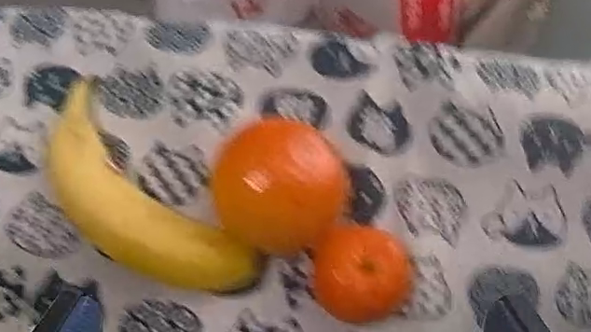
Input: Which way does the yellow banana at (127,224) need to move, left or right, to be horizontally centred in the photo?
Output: Right.
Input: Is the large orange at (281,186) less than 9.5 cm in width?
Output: Yes.
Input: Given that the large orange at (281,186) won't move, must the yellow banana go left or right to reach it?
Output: Right.
